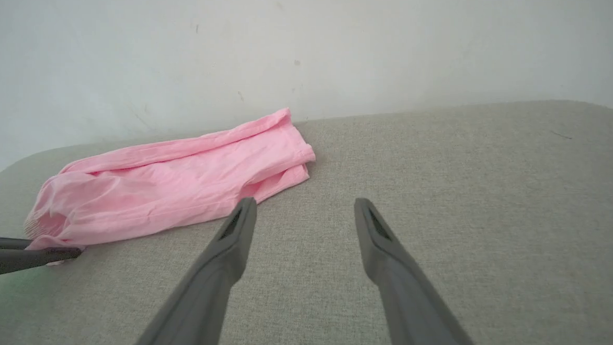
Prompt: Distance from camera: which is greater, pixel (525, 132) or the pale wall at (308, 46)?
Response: the pale wall at (308, 46)

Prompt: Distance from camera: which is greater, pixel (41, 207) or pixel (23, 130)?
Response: pixel (23, 130)

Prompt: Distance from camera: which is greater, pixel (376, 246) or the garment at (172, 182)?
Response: the garment at (172, 182)

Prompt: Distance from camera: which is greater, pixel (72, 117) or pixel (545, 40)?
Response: pixel (72, 117)

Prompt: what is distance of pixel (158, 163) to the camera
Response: 0.33 meters

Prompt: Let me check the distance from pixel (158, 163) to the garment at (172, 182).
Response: 0.06 meters

